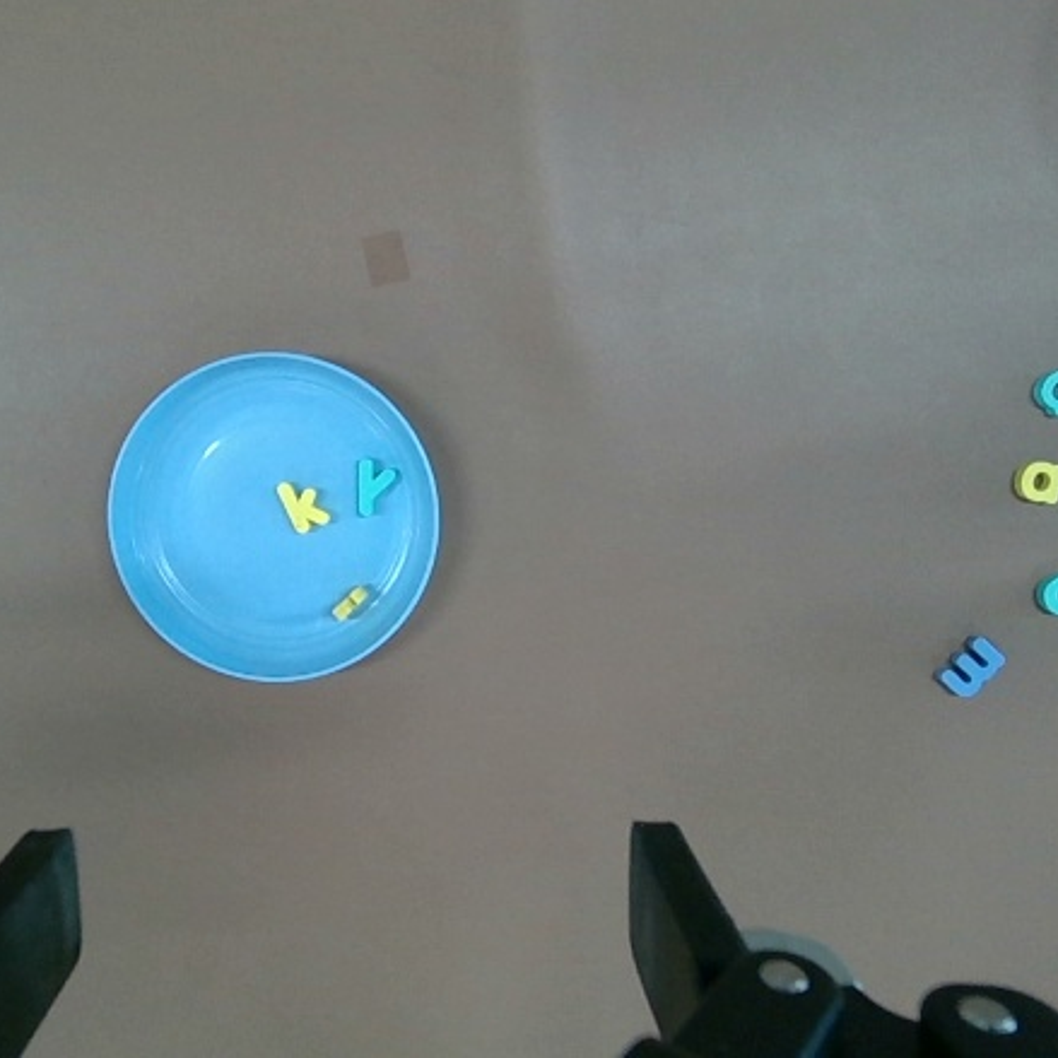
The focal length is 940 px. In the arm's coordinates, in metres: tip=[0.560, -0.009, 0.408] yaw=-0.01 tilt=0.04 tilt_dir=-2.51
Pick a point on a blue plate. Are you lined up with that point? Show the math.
Blue plate: at (242, 589)
Where the gripper would land: (423, 519)
Gap right in the picture ~ -0.113 m
Gap up in the picture ~ -0.043 m
Picture right, in the arm's axes = (cos(yaw), sin(yaw)) = (cos(-0.01), sin(-0.01)) = (1.000, -0.010)
Picture up, in the arm's axes = (-sin(yaw), cos(yaw)) = (0.010, 1.000)
Move = gap right * picture right + gap up * picture up = -0.113 * (1.000, -0.010) + (-0.043) * (0.010, 1.000) = (-0.113, -0.042) m
Target = tip + move = (0.560, -0.009) + (-0.113, -0.042) = (0.447, -0.051) m
Distance to move = sqrt((-0.113)**2 + (-0.042)**2) = 0.121 m
Lined up (within 0.02 m)? 0.121 >= 0.02, so no
